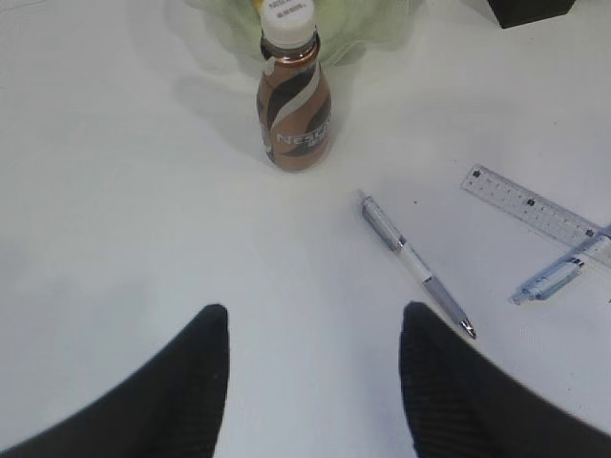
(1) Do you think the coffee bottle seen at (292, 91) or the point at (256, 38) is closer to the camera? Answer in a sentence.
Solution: Weighing the coffee bottle seen at (292, 91) against the point at (256, 38) for camera distance, the nearer is the coffee bottle seen at (292, 91).
